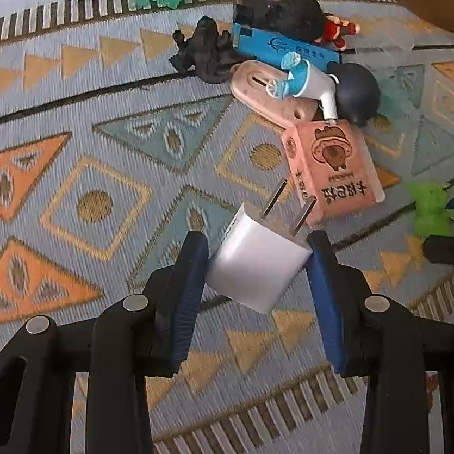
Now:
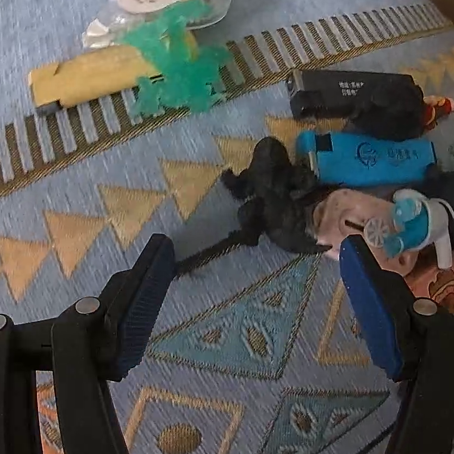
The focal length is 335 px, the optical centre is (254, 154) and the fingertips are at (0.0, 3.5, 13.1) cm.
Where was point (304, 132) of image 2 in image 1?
[234, 25]
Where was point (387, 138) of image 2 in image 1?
[296, 39]
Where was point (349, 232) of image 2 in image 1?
[255, 84]
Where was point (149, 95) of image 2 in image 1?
out of view
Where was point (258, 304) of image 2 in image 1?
[180, 116]
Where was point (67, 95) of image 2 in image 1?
out of view
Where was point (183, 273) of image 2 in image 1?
[136, 87]
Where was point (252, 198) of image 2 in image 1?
[188, 48]
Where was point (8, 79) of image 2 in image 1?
out of view
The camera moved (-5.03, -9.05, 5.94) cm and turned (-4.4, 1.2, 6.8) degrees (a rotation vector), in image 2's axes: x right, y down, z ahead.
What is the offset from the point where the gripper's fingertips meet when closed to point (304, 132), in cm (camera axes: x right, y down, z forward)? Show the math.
Same point in image 1: (234, 25)
Lens distortion: too large to triangulate
Depth by eye ≈ 14.4 cm
Right of the camera = (x - centre x) * depth / focal length = (304 - 254) * 14.4 / 335 = 2.1 cm
Down from the camera = (y - centre y) * depth / focal length = (132 - 154) * 14.4 / 335 = -0.9 cm
Offset = (right, down, depth) - fingertips = (2.1, -0.9, 14.4) - (0.0, 3.5, 13.1) = (2.1, -4.4, 1.3) cm
Between the fingers? no
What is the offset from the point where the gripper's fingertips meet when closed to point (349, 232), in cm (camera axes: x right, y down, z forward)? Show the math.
Same point in image 1: (255, 84)
Lens distortion: small
Without the rotation = (255, 84) rotated by (4.4, -1.2, -6.8) degrees = (238, 57)
Disparity in y = 57 - 232 = -175 px
Pixels from centre = 57 - 154 = -97 px
Depth = (focal length * move down - pixels from centre * move ahead) / disparity = (335 * (-9.05) - (-97) * 5.94) / (-175) = (-3031.75 - (-576.18)) / (-175) = -2455.57 / (-175) = 14.0 cm
Right of the camera ≈ 4.2 cm
Down from the camera ≈ 3.4 cm
Offset = (right, down, depth) - fingertips = (4.2, 3.4, 14.0) - (0.0, 3.5, 13.1) = (4.2, -0.1, 0.9) cm
Between the fingers? maybe
